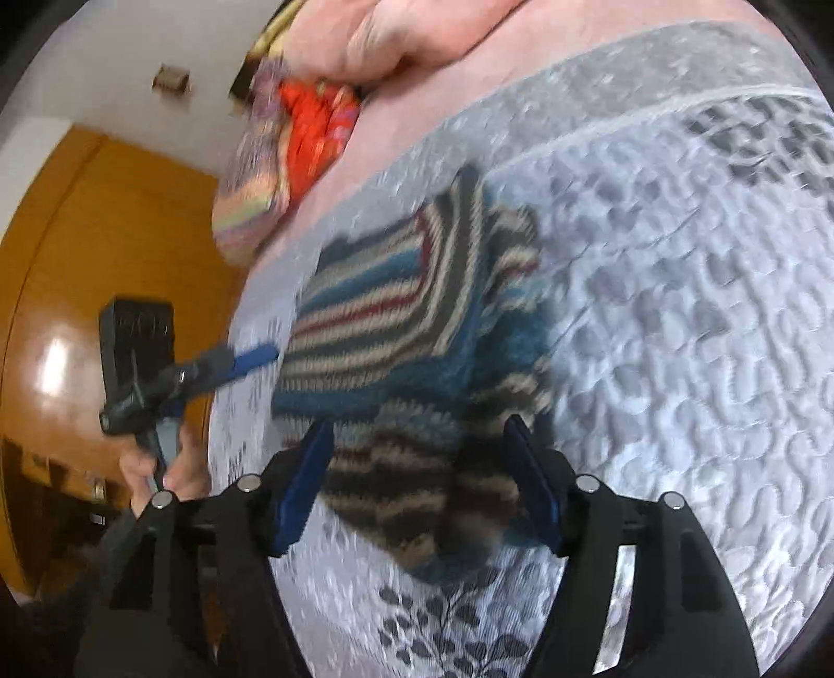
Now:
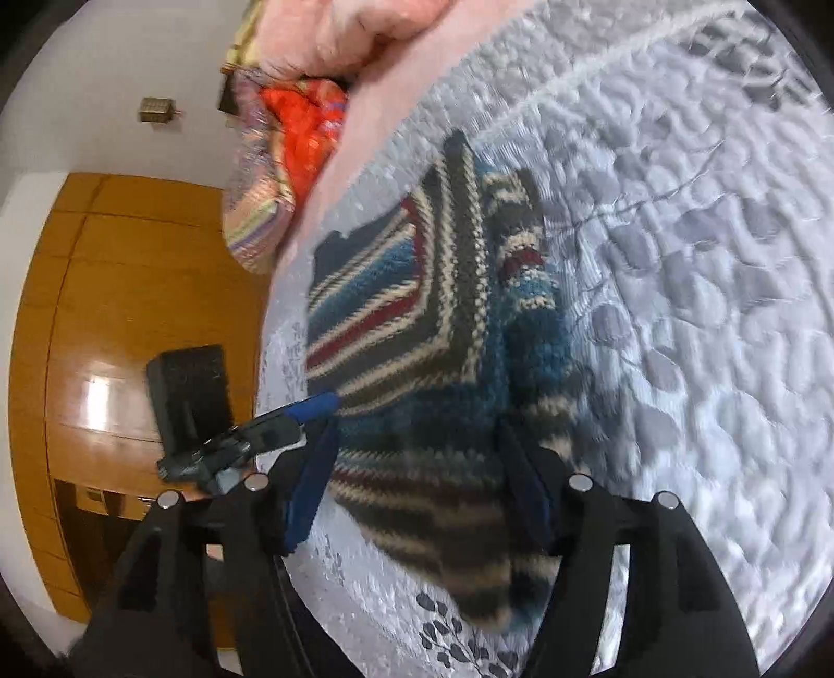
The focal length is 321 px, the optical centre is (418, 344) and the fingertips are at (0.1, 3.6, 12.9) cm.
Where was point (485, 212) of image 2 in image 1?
[484, 238]
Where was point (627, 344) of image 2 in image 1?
[603, 358]
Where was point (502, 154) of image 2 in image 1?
[510, 190]
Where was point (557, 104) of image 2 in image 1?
[568, 155]
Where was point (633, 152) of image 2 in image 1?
[624, 207]
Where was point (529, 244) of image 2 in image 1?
[524, 269]
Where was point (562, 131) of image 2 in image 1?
[567, 180]
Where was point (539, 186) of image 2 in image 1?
[540, 223]
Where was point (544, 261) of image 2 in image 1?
[536, 284]
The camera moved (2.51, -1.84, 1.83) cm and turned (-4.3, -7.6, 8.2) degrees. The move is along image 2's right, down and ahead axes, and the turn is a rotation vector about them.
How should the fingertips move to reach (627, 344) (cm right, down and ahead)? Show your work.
Same point in image 1: (603, 358)
Lens distortion: significant, but it mostly cancels in the depth
With the camera's turn undone = (603, 358) rotated by (4.3, 7.6, -8.2) degrees = (664, 302)
Disparity in y = 302 - 344 = -42 px
Pixels from centre = 302 - 344 = -42 px
Depth = (focal length * move down - pixels from centre * move ahead) / disparity = (321 * (-1.84) - (-42) * 1.83) / (-42) = (-590.64 - (-76.86)) / (-42) = -513.78 / (-42) = 12.2 cm
Right of the camera ~ 9.4 cm
Down from the camera ~ 0.0 cm
From the fingertips = (right, down, depth) - fingertips = (9.4, 0.0, 12.2) - (0.1, 3.6, 12.9) = (9.3, -3.6, -0.7) cm
Would closing now pinch that exact spot? no
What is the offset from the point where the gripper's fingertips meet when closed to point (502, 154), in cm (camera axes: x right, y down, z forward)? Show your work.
Same point in image 1: (510, 190)
Lens distortion: too large to triangulate
Estimated depth ~ 19.0 cm
Right of the camera ~ 5.8 cm
Down from the camera ~ -13.2 cm
From the fingertips = (right, down, depth) - fingertips = (5.8, -13.2, 19.0) - (0.1, 3.6, 12.9) = (5.7, -16.8, 6.1) cm
Would closing now pinch that exact spot? no
